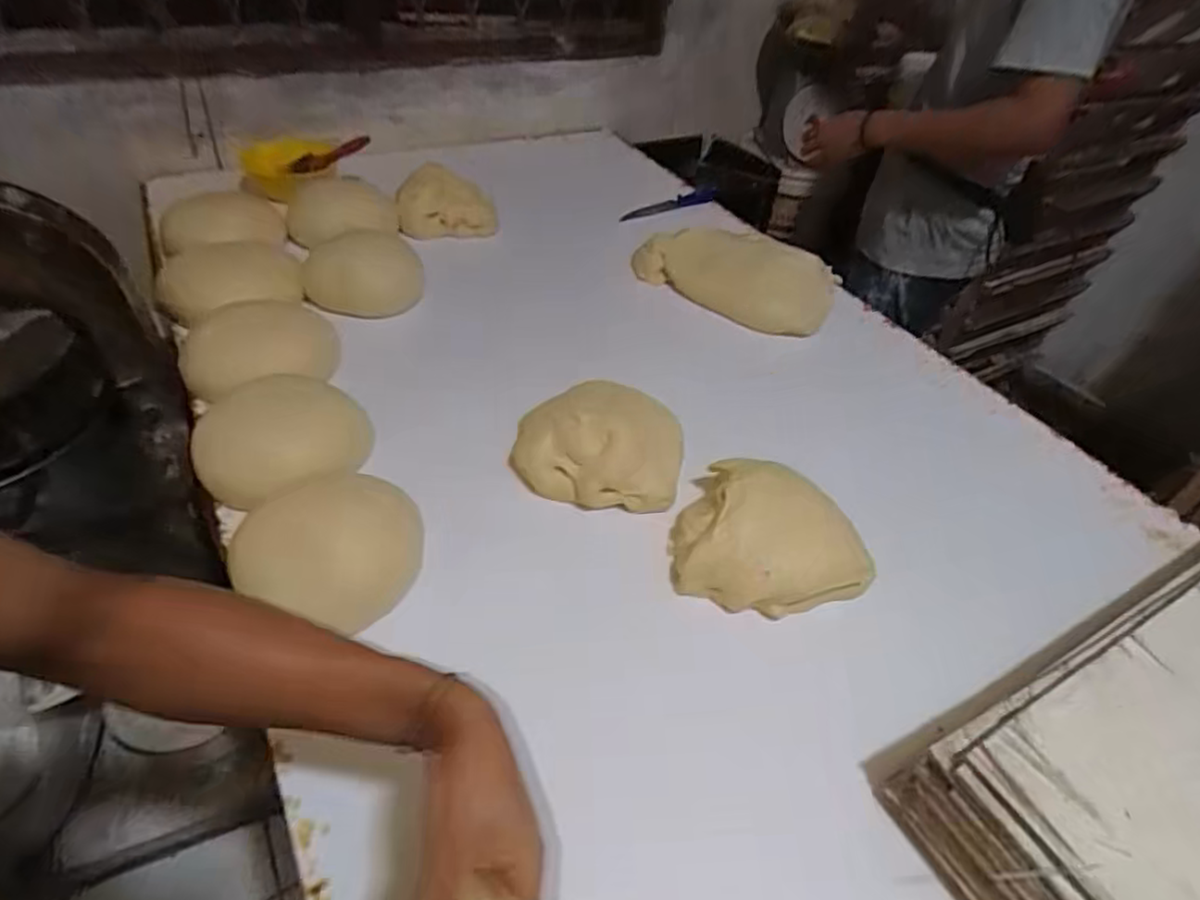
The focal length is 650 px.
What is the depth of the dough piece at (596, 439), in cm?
75.9
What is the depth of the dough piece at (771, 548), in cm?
67.3
